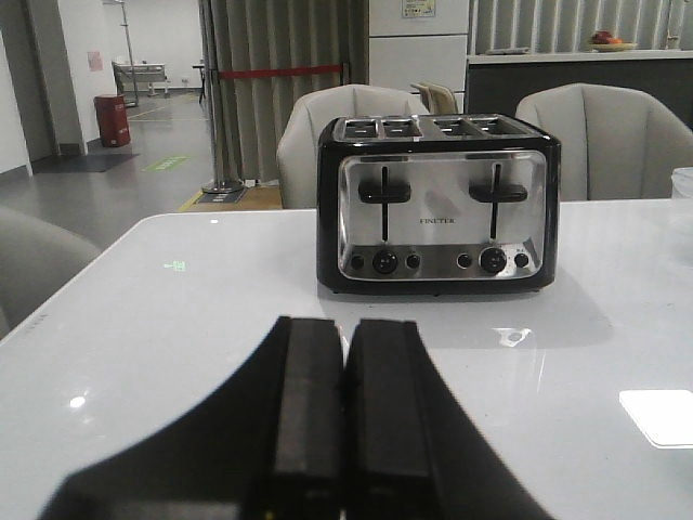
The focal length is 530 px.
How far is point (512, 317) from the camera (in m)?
0.550
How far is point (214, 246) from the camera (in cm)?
77.6
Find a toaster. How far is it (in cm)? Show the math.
Location: (439, 205)
Edge pixels: (317, 204), (558, 204)
Apparent span = 558 - 317 = 241 px
Physical span ≈ 25.2 cm
Depth = focal length · physical span / apparent span = 530 · 25.2 / 241 = 55.4 cm
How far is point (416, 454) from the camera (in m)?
0.074
